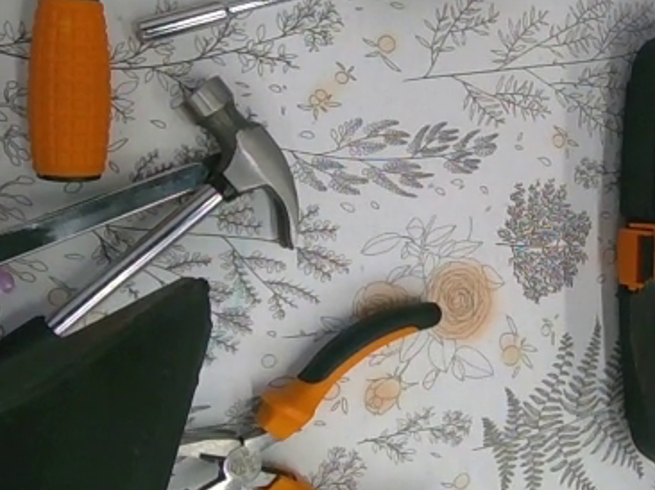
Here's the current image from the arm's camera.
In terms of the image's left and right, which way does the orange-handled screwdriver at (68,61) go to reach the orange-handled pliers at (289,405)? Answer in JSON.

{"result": "right"}

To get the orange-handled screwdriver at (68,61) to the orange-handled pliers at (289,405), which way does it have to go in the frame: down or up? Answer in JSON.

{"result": "down"}

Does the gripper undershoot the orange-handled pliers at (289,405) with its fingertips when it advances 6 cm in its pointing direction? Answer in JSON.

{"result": false}

